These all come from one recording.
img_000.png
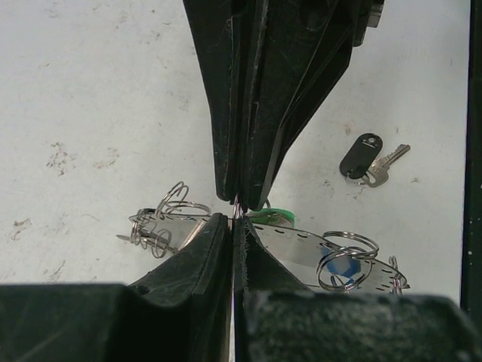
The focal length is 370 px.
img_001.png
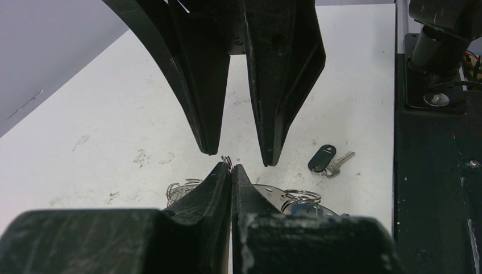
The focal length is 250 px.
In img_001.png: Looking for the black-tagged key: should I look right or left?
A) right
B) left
A
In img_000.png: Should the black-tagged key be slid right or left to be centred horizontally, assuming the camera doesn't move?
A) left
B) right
A
